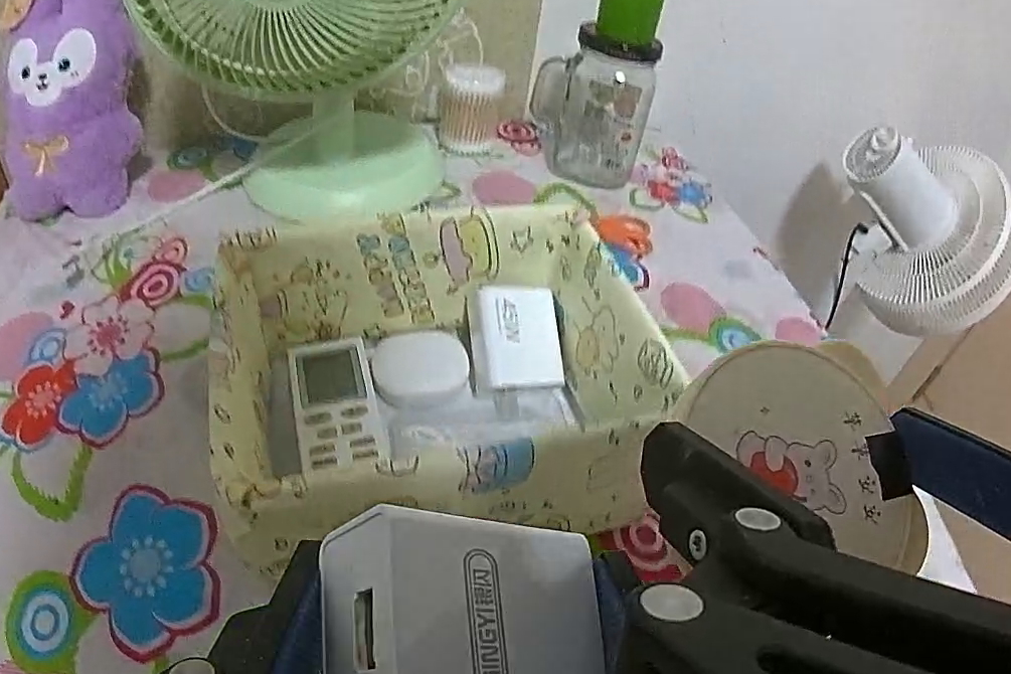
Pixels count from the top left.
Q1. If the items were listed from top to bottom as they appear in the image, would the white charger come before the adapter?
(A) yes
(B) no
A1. B

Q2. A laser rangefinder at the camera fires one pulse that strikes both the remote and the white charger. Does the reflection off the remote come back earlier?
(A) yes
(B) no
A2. B

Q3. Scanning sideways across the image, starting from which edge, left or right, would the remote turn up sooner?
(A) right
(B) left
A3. B

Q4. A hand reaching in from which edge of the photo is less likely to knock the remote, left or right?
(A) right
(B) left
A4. A

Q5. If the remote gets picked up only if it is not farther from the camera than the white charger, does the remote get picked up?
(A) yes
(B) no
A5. B

